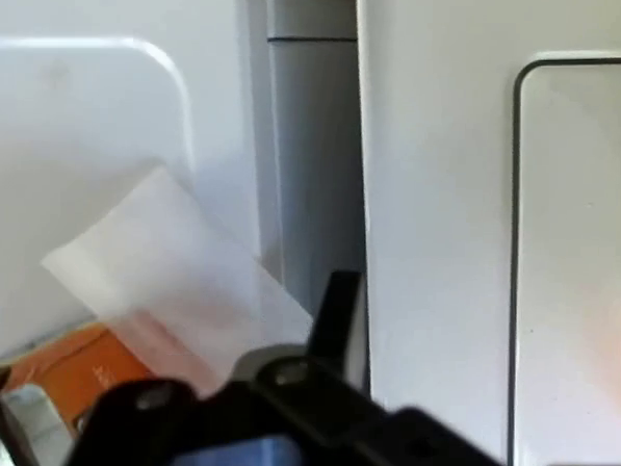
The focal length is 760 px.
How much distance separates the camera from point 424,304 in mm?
441

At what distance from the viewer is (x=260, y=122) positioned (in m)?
0.474

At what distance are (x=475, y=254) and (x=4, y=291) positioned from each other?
0.309 meters

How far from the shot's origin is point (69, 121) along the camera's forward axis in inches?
19.41

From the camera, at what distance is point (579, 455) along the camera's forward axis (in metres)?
0.436

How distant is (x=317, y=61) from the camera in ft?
1.930

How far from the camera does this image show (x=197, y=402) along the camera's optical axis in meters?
0.113

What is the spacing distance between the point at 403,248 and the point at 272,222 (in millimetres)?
83

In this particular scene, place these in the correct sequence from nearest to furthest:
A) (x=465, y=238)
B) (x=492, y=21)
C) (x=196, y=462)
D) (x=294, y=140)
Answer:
(x=196, y=462), (x=492, y=21), (x=465, y=238), (x=294, y=140)

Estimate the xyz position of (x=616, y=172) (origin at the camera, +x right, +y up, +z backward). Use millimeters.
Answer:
(165, 33, -394)

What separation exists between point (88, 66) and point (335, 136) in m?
0.194

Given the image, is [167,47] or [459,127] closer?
[459,127]

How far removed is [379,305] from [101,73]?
0.218 m

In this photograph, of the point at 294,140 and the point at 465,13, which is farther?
the point at 294,140

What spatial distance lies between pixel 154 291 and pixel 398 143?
6.41 inches

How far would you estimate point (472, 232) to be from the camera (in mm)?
423

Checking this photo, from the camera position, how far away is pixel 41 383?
1.248ft

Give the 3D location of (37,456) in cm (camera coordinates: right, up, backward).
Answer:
(-12.5, -10.4, -38.1)

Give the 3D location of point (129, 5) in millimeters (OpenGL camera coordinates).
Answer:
(-105, 135, -470)

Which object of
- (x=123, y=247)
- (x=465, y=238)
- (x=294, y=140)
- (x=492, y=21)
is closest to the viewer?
(x=492, y=21)

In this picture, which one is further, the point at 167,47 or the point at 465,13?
the point at 167,47

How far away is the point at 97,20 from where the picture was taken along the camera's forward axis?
477 millimetres

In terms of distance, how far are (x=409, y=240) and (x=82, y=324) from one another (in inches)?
8.87
